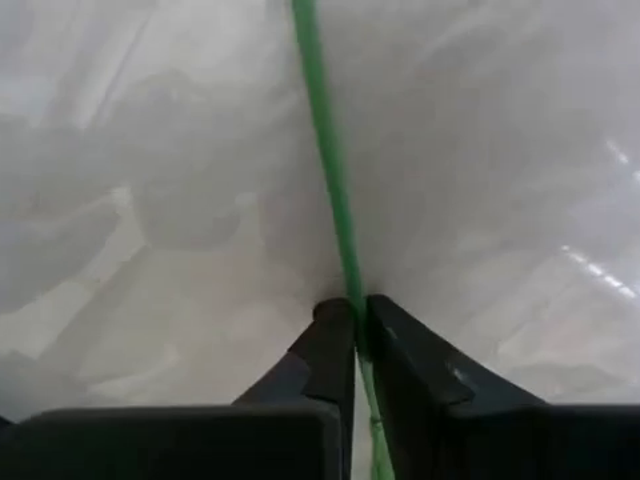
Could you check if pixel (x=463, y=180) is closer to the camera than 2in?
no
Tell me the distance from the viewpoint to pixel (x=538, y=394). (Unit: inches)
About 5.0in from the camera.
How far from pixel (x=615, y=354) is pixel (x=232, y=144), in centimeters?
I'd say 11.8cm.
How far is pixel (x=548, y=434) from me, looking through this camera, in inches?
1.4in, roughly.
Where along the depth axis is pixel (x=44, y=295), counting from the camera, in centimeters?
10.9cm from the camera.
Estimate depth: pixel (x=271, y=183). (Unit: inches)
3.7in from the camera.
